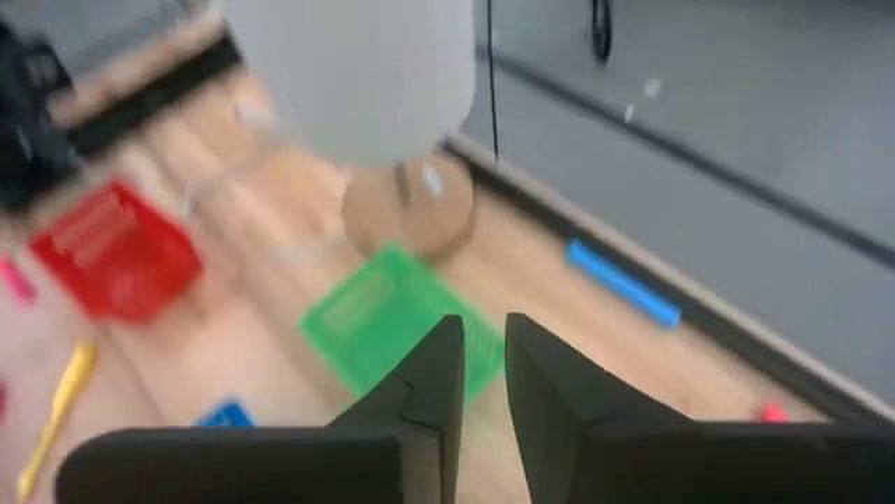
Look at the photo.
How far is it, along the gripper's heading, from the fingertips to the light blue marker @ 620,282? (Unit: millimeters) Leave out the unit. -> 299
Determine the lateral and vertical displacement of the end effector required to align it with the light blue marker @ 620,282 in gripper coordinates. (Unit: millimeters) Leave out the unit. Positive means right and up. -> (+158, -120)
